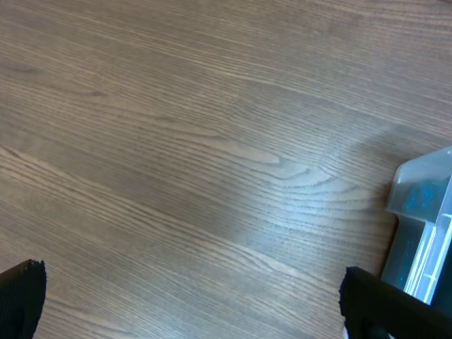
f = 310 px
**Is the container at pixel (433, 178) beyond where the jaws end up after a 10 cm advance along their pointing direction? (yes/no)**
yes

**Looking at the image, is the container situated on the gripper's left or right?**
right

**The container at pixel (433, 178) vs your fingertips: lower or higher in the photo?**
higher

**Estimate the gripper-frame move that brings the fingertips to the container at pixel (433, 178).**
right: 22.7 cm, down: 6.0 cm, forward: 18.2 cm

